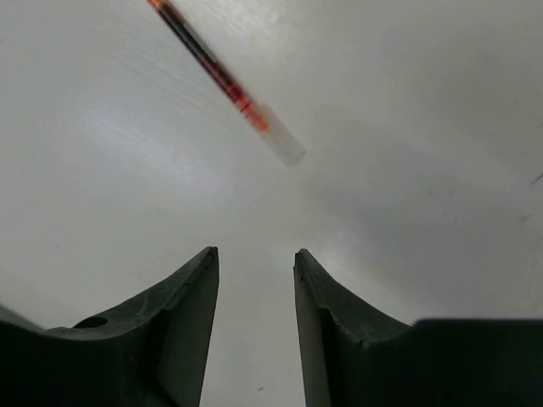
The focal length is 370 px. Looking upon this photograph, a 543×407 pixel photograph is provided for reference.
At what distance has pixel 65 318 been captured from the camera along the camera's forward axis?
0.365 m

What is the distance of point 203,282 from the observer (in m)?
0.115

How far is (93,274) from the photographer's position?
33.4cm

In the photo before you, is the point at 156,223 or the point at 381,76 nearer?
the point at 381,76

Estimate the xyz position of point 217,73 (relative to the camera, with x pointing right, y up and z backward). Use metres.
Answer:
(-0.035, 0.085, -0.242)

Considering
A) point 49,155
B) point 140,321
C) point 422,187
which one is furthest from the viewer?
point 49,155

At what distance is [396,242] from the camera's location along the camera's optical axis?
0.270 meters

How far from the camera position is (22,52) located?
26.4 centimetres

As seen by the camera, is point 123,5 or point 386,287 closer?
point 123,5

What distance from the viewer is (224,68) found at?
0.243 m

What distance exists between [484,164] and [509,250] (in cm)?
6.8

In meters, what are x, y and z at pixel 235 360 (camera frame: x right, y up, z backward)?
(-0.034, -0.148, -0.345)

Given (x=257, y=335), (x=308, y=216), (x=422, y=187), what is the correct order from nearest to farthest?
(x=422, y=187) < (x=308, y=216) < (x=257, y=335)

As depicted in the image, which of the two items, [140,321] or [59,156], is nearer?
[140,321]

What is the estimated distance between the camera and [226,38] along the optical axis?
23.6 centimetres

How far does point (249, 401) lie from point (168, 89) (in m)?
0.301

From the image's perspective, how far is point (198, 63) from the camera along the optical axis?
0.245m

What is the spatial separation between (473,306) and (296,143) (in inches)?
7.21

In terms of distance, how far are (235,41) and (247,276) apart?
17.7cm

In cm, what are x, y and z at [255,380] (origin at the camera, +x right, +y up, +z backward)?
(-1.6, -16.9, -35.1)

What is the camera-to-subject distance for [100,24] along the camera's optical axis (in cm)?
24.7

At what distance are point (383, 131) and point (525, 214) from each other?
11.1 centimetres

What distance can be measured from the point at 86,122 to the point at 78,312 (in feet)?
0.634
